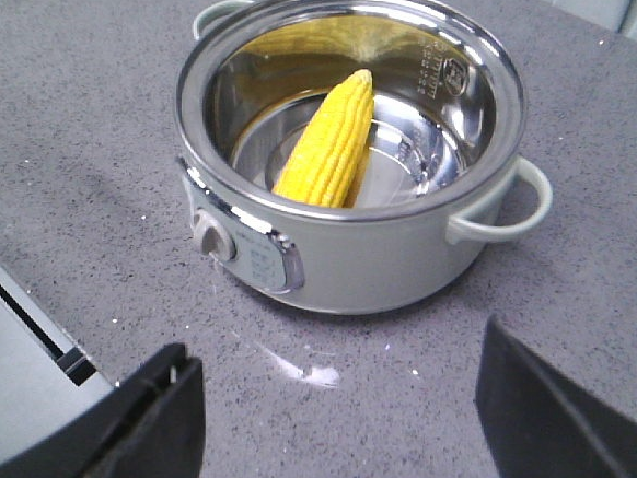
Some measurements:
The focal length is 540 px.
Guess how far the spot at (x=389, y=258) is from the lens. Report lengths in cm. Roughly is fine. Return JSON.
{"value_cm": 33}
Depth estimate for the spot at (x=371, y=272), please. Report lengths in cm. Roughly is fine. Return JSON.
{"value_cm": 34}
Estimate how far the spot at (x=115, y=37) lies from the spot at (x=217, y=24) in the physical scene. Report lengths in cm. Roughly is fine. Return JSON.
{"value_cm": 28}
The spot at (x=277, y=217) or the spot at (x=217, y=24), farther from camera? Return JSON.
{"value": "spot at (x=217, y=24)"}
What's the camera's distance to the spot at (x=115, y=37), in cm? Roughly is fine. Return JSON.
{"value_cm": 62}
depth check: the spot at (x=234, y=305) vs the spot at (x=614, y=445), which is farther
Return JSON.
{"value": "spot at (x=234, y=305)"}
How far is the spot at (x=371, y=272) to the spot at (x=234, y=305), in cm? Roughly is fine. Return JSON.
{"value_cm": 13}
